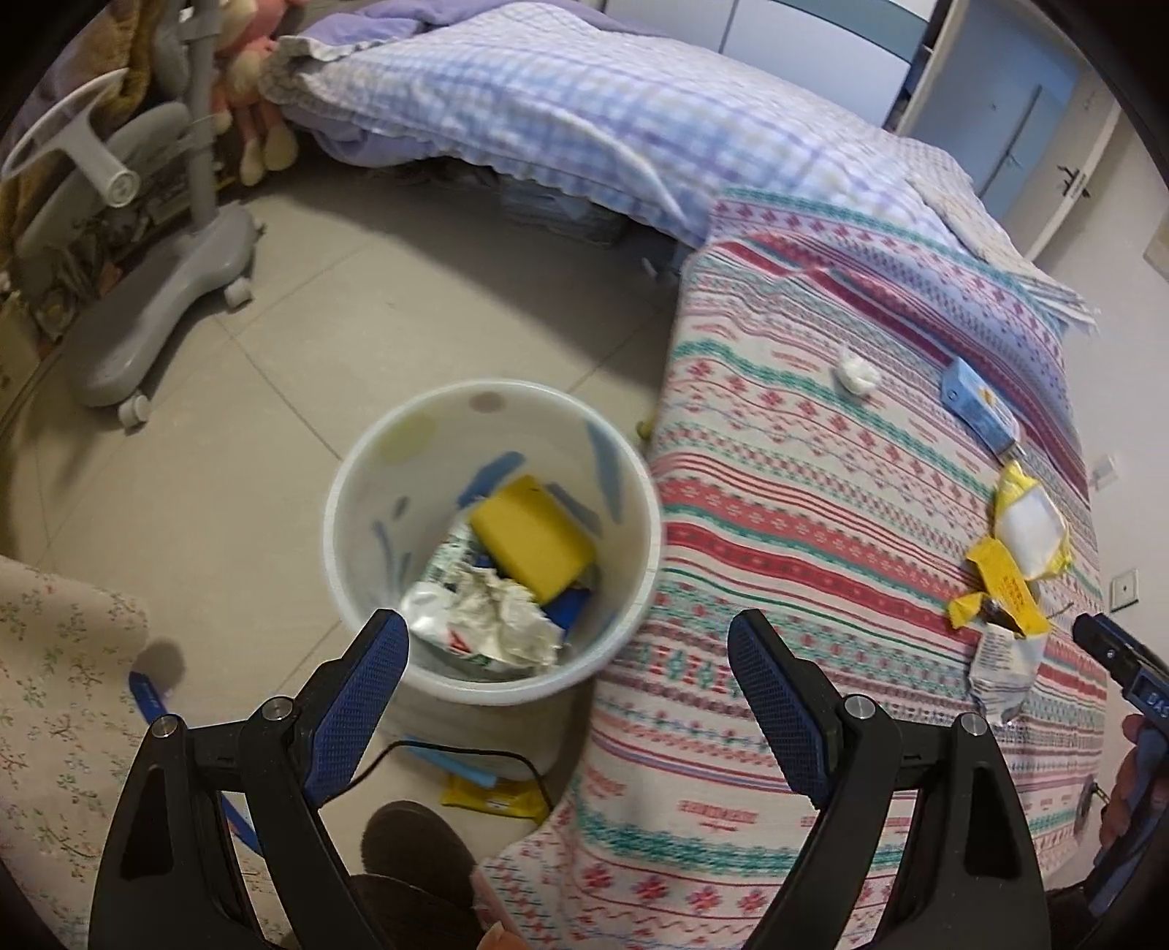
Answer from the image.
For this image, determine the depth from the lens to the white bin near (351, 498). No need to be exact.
22 cm
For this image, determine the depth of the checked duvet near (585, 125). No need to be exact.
42 cm
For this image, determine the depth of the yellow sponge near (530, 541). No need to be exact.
31 cm
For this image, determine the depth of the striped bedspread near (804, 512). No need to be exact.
23 cm
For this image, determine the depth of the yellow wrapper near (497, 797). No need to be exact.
37 cm
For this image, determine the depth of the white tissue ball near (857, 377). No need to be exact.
27 cm
